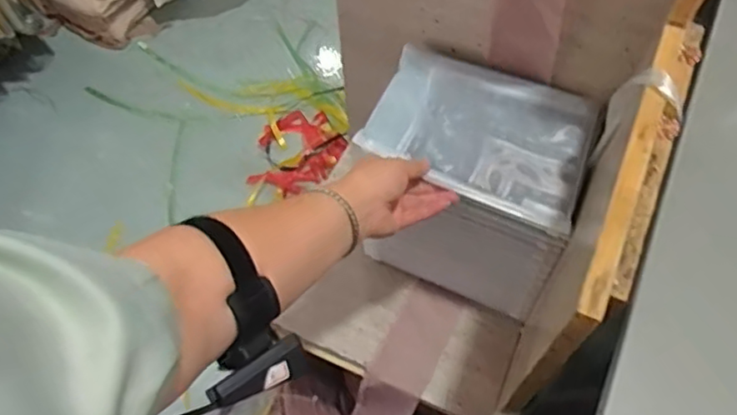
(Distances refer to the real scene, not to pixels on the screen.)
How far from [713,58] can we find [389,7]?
336 millimetres

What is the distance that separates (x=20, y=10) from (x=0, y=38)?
7.0 centimetres

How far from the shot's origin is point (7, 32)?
1.294 m

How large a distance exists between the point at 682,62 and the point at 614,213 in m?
0.167

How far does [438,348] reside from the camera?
806 mm

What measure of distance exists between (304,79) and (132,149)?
0.404 metres

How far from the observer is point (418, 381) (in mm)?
785

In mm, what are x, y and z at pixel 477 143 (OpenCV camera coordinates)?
(110, -65, 647)

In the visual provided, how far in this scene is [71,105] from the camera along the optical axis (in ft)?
4.683

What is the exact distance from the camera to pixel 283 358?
45.1 cm

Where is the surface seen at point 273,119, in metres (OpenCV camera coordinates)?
(-0.200, -0.184, 1.334)

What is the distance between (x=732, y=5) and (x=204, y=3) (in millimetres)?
1239

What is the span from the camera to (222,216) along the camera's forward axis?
0.454 m

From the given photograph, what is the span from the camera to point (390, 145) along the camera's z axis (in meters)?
0.628

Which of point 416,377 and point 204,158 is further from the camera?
point 204,158

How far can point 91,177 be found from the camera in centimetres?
136.2

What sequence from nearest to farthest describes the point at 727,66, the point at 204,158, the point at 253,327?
the point at 253,327
the point at 727,66
the point at 204,158

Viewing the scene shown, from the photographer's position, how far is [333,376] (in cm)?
99.5

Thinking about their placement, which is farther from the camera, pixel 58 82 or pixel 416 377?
pixel 58 82

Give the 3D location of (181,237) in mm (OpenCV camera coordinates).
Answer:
(-123, 20, 419)

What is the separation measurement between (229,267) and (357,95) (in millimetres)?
424

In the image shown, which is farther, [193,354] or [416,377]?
[416,377]

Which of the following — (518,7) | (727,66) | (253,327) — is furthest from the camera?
(518,7)
